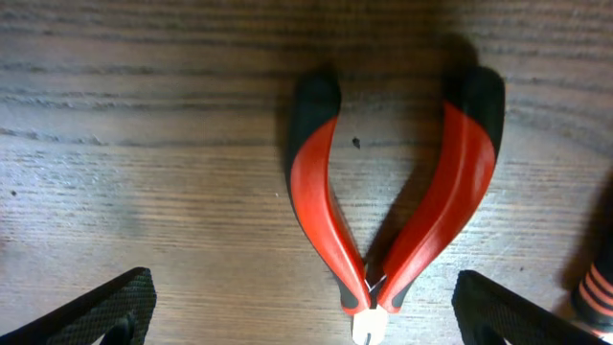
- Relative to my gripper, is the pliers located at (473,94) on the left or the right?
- right
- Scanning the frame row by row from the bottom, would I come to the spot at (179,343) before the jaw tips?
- yes
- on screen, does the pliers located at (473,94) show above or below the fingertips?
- above
